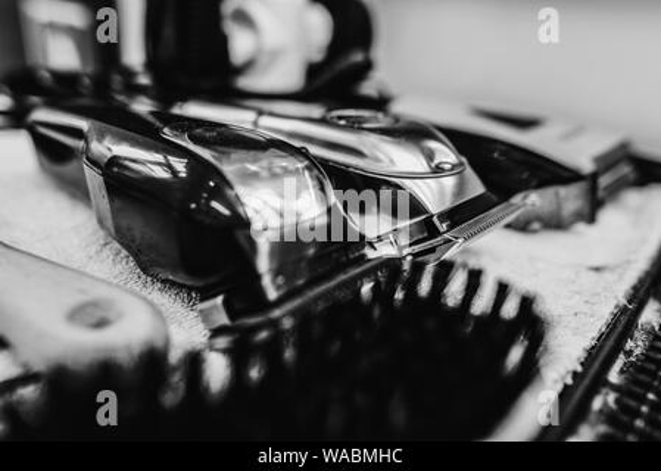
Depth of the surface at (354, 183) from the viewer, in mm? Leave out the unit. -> 278
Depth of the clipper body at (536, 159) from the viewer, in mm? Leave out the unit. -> 326
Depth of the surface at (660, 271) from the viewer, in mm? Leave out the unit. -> 302
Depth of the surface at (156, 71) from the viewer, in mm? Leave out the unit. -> 361
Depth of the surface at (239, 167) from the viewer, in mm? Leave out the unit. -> 245
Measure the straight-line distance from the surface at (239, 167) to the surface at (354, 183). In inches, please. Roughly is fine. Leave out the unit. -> 2
